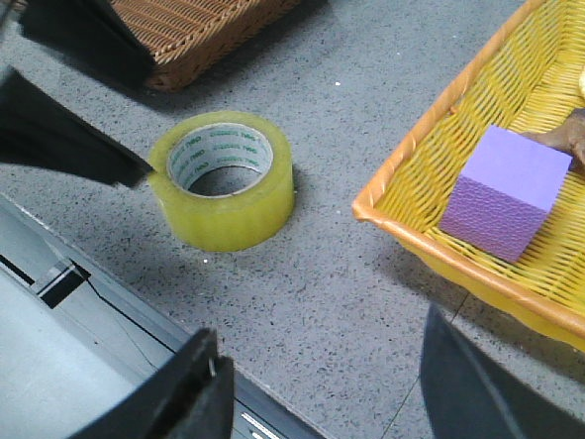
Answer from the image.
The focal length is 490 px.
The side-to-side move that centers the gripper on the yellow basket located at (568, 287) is 17.2 centimeters right.
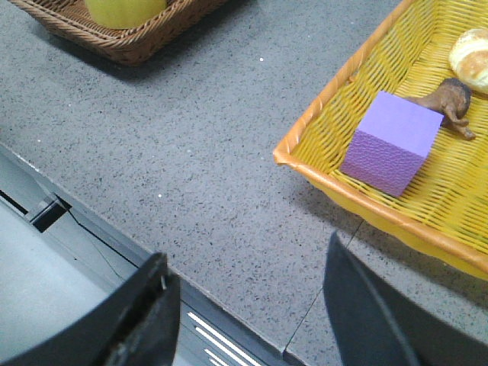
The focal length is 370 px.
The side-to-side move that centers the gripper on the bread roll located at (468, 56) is 24.7 centimeters right.
